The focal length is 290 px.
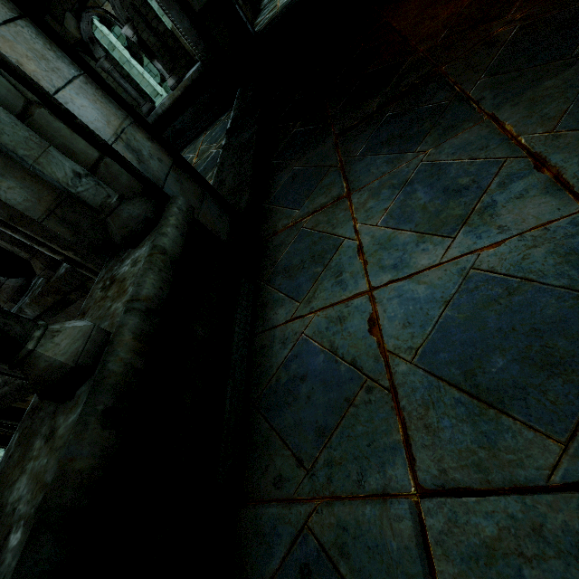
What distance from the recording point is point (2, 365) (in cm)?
397

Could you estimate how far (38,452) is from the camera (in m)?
1.12

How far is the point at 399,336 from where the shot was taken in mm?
1436

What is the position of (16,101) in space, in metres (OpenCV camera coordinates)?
(-1.31, -0.90, 1.39)

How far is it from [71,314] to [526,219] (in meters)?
4.27

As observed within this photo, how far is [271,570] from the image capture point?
1205 mm

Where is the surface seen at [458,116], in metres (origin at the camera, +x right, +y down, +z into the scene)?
(1.19, -1.22, 2.04)

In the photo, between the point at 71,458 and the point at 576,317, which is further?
the point at 576,317

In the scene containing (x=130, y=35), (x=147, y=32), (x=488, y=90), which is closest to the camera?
(x=488, y=90)

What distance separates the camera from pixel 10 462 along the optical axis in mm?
1223

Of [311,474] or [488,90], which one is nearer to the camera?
[311,474]

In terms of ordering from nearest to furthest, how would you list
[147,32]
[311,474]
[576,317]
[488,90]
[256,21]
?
[576,317], [311,474], [488,90], [256,21], [147,32]

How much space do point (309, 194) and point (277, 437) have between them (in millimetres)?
1938

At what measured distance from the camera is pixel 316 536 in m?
1.17

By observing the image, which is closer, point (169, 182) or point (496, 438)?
point (496, 438)

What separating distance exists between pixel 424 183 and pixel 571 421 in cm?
145

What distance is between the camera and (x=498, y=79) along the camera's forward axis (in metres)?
1.96

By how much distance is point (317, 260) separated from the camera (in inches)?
82.0

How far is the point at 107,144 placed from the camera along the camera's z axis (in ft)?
5.70

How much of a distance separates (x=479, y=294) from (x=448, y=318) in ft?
0.56

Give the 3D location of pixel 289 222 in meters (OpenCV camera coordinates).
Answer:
(0.00, -0.59, 2.52)

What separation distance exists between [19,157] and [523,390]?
247 cm

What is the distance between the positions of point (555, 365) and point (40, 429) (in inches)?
80.4
